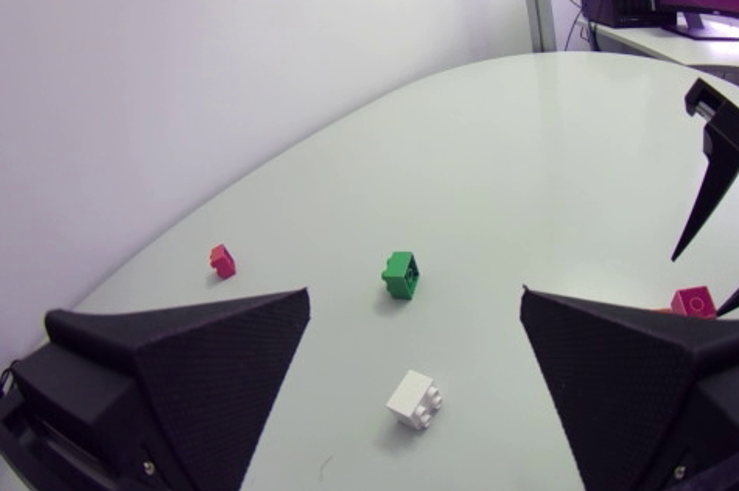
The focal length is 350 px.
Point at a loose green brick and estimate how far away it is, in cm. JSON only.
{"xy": [402, 274], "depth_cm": 30.0}
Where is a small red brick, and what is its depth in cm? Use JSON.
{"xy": [223, 258], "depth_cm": 38.8}
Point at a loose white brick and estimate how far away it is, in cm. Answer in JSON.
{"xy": [416, 401], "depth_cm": 20.3}
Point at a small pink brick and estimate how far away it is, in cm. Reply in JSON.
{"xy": [693, 299], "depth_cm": 20.6}
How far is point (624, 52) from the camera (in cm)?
104.4
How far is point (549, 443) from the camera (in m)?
0.180
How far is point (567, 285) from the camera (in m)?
0.283
